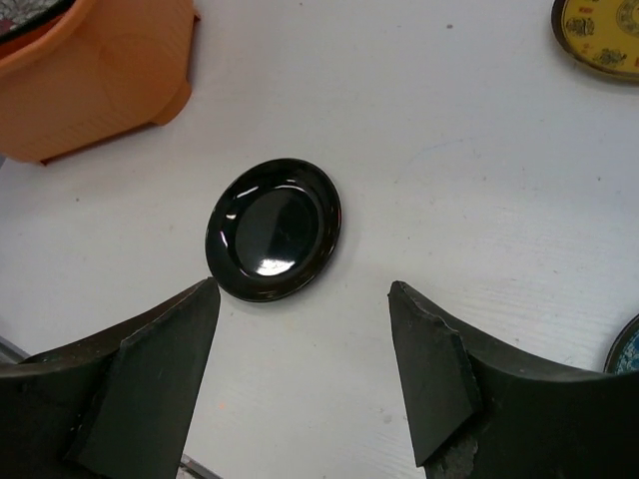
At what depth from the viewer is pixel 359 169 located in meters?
0.385

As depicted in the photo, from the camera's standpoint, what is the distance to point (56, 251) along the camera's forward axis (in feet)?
1.767

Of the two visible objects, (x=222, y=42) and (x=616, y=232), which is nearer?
(x=616, y=232)

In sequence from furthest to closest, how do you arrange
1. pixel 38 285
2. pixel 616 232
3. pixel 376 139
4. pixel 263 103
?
1. pixel 38 285
2. pixel 263 103
3. pixel 376 139
4. pixel 616 232

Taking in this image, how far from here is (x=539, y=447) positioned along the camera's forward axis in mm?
55

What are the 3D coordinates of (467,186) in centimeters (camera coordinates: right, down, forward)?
(12.8, -5.1, 33.6)

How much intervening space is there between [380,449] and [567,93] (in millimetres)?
329

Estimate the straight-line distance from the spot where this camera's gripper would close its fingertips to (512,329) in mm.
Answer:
208

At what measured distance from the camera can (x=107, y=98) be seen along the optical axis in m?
0.466

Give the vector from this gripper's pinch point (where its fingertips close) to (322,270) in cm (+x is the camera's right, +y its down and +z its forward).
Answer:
(0.9, 0.7, 21.6)

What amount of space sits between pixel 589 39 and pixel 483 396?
1.268 feet

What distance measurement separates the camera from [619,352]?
9.68 inches

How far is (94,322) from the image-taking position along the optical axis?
0.464m

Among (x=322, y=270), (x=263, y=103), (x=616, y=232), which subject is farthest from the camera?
(x=263, y=103)

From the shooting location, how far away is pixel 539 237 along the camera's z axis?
0.300 metres

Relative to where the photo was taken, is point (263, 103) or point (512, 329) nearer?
point (512, 329)

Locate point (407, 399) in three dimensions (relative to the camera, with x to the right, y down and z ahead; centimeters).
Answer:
(2.7, 4.8, 12.1)

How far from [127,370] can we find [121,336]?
0.039 feet

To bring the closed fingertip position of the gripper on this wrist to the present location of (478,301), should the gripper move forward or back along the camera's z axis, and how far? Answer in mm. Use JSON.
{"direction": "forward", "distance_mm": 153}

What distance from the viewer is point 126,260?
18.71 inches

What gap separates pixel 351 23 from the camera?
0.454m

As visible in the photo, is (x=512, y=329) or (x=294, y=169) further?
(x=294, y=169)

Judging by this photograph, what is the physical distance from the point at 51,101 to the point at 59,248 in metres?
0.197

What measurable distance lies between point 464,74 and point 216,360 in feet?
1.201

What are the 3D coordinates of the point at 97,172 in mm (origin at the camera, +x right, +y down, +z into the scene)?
(-321, -106, 560)

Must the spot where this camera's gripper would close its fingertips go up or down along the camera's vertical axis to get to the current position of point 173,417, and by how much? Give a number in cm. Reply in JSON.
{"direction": "down", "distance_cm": 2.9}

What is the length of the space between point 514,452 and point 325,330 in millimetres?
289
